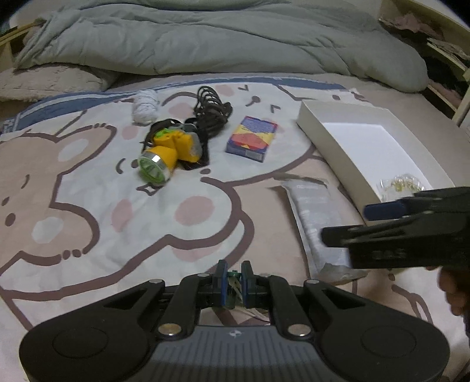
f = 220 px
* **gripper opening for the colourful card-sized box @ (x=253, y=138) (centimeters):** 6.0
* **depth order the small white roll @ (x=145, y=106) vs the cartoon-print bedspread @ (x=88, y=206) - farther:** small white roll
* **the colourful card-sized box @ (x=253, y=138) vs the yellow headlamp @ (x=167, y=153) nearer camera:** yellow headlamp
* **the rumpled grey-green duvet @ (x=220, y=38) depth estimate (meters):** 0.480
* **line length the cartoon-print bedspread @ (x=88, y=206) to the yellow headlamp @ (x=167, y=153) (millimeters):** 131
